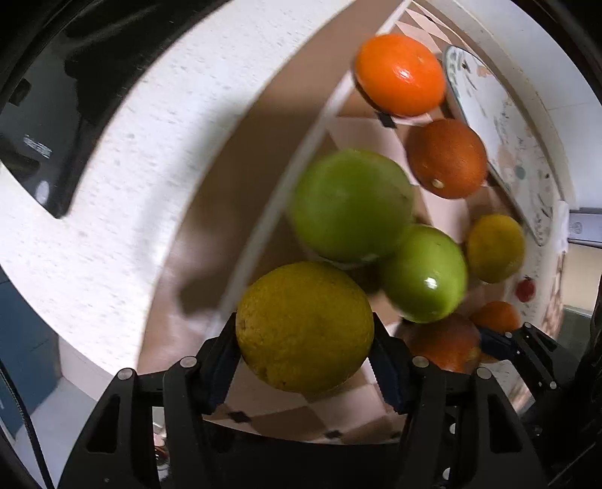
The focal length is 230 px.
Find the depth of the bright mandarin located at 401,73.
around 8.1 centimeters
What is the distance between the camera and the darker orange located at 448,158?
around 9.4 centimeters
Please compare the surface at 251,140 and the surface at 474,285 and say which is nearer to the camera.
the surface at 251,140
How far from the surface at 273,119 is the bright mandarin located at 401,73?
around 7.0 centimeters
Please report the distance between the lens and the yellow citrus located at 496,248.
around 11.1 centimeters
